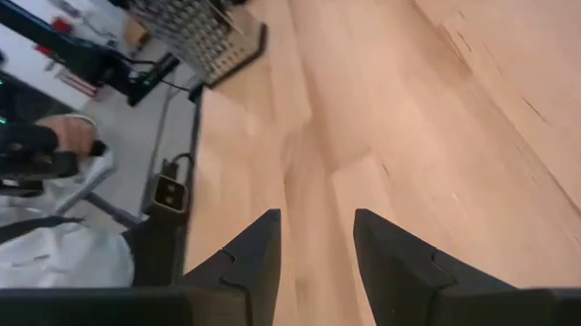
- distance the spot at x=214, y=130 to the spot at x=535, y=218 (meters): 0.387
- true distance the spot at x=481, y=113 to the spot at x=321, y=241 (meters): 0.148
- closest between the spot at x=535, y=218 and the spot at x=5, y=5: spot at x=535, y=218
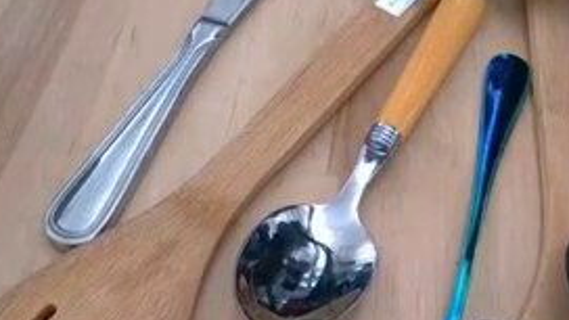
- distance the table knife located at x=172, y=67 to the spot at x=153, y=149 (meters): 0.037
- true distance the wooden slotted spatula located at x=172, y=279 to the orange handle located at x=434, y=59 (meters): 0.138
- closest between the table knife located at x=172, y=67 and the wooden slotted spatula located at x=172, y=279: wooden slotted spatula
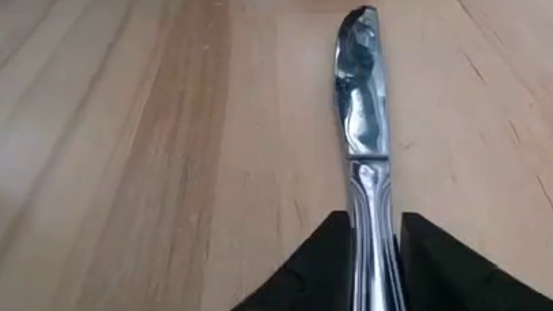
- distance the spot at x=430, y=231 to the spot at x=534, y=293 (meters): 0.029
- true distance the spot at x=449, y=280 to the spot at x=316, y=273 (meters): 0.022
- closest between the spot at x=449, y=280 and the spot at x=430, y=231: spot at x=449, y=280
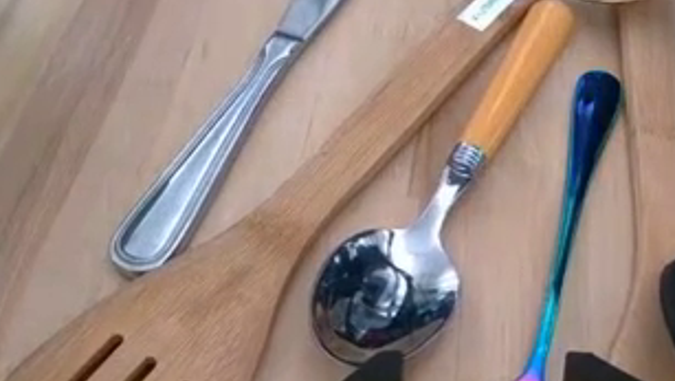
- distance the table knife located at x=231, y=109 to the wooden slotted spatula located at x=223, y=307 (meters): 0.081
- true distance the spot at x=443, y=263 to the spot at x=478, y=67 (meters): 0.096
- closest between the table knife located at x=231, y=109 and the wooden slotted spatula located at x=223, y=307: wooden slotted spatula
